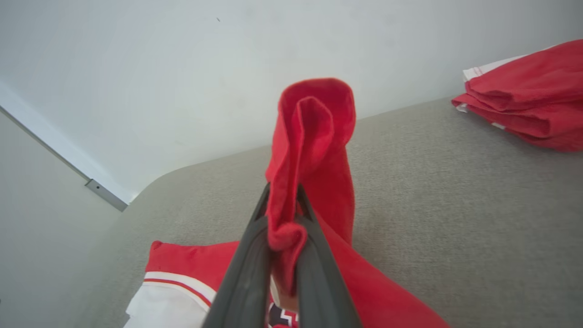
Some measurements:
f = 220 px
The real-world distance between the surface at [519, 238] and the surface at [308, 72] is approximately 42.9 centimeters.
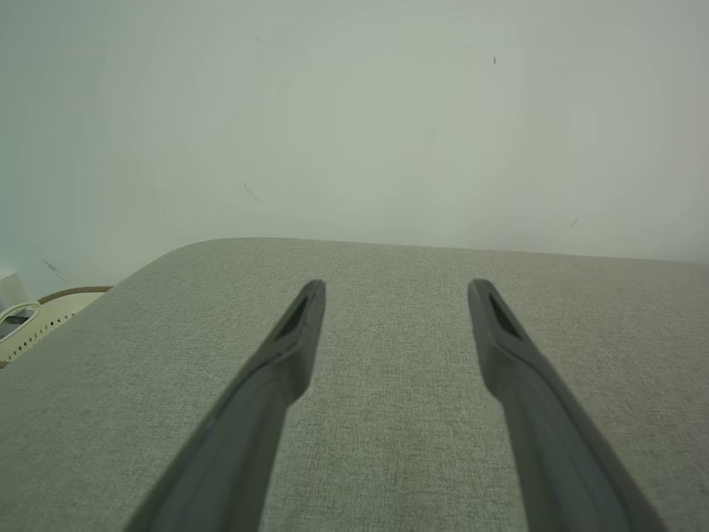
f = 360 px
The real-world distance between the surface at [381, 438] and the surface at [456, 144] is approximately 47.1 centimeters.
